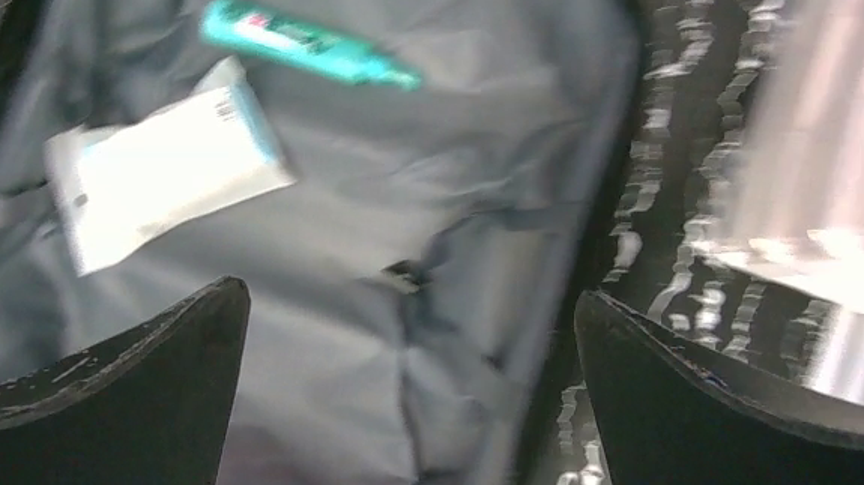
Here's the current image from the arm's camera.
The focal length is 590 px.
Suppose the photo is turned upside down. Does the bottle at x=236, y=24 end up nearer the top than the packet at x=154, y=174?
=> no
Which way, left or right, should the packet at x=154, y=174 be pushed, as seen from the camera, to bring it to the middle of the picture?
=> right
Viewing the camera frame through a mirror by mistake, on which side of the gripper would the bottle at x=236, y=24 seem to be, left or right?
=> right
